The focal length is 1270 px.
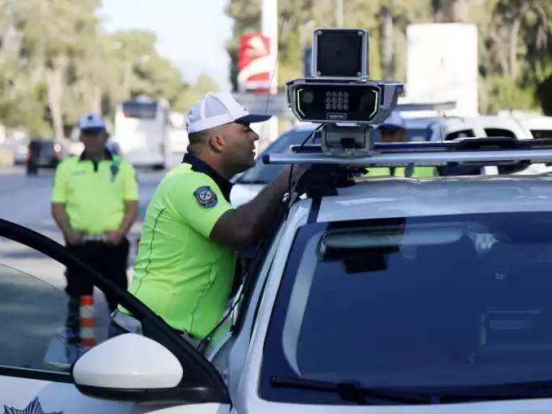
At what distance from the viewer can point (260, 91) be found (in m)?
18.2

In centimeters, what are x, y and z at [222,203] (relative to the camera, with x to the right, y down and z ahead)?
(-18, -1, 431)

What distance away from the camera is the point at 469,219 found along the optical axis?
11.5 ft

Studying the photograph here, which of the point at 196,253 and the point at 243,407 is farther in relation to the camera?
the point at 196,253

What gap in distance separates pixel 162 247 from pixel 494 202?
1315 millimetres

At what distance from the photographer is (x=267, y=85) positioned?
1734cm

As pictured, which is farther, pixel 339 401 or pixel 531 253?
pixel 531 253

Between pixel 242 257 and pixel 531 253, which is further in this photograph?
pixel 242 257

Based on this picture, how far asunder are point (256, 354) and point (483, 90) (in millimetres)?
57596

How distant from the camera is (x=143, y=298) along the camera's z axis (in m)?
4.39

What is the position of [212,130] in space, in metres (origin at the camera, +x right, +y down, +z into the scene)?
(-0.23, -0.28, 4.66)

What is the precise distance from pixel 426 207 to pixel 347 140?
1.06ft

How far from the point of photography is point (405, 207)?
357cm

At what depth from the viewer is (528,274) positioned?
351 centimetres

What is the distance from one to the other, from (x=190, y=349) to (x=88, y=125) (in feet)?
19.7

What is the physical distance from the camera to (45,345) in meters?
3.74

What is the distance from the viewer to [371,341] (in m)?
3.26

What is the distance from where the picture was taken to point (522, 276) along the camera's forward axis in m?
3.50

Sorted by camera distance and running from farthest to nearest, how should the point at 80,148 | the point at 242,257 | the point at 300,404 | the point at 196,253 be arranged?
the point at 80,148, the point at 242,257, the point at 196,253, the point at 300,404

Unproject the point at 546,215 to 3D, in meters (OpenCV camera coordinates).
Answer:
(0.75, 0.02, 3.52)

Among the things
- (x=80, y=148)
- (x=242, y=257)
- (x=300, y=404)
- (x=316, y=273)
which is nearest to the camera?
(x=300, y=404)

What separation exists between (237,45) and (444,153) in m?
73.9

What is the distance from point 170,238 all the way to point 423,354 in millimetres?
1417
